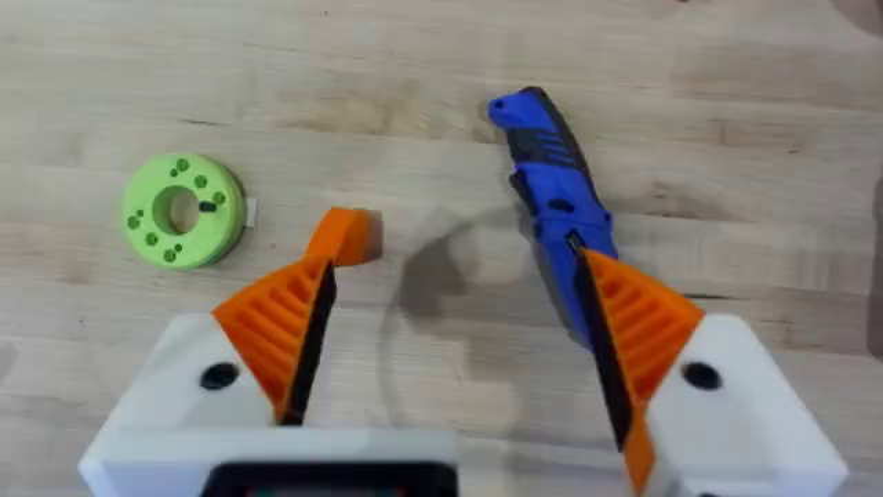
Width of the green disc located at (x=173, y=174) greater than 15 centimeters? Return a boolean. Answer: False
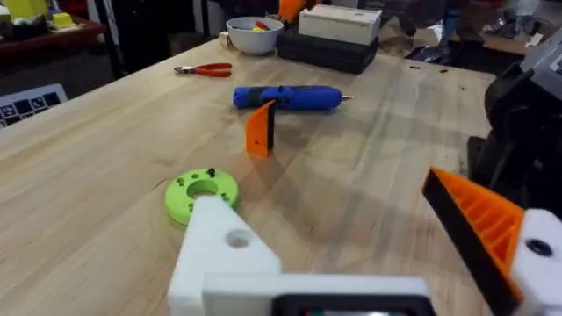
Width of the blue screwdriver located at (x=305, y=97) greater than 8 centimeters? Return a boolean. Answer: False
